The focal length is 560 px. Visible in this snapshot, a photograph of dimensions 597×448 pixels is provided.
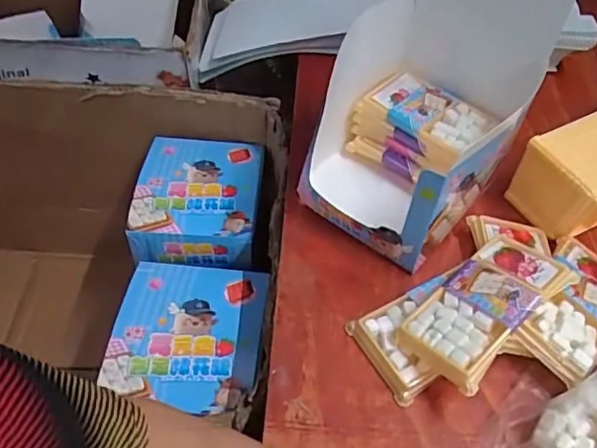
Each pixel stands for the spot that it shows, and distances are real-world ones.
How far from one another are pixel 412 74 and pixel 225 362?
13.76 inches

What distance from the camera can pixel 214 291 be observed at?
0.596 m

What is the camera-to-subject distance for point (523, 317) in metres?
0.410

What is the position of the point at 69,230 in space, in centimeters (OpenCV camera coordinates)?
(-35.8, 1.0, 90.1)

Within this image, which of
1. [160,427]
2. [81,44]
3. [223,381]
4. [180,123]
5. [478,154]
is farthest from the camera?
[180,123]

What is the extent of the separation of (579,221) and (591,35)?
0.292m

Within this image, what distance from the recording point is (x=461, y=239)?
1.775 feet

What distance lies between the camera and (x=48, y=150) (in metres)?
0.782

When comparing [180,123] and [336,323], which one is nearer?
[336,323]

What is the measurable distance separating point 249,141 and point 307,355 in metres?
0.378

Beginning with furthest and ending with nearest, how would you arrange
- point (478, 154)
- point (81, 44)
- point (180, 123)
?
point (180, 123) → point (81, 44) → point (478, 154)

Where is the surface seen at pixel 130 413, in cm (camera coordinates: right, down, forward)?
(-8.9, 10.1, 30.3)

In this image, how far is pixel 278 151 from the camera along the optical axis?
696 mm

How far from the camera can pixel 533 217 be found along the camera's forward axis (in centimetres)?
53.9

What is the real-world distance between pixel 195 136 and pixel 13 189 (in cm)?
28.6

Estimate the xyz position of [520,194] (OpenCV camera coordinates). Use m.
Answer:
(0.221, -0.029, 0.544)

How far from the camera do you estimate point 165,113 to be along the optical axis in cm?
73.7

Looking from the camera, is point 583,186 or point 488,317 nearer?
point 488,317

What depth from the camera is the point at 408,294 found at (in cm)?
47.1

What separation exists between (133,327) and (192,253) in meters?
0.134

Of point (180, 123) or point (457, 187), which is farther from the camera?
point (180, 123)

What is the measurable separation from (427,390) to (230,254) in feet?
1.007

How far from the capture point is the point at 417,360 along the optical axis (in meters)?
0.432
